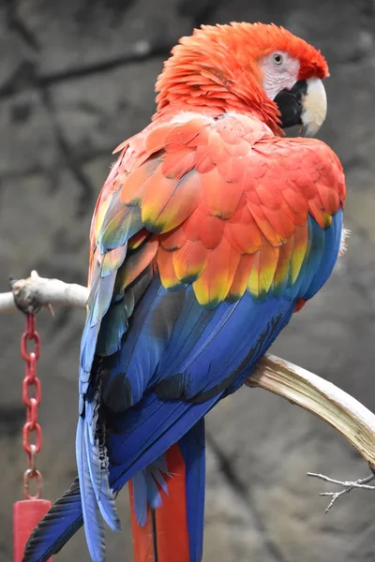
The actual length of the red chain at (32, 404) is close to 16.5 centimeters.
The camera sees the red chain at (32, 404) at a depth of 108.2 centimeters.
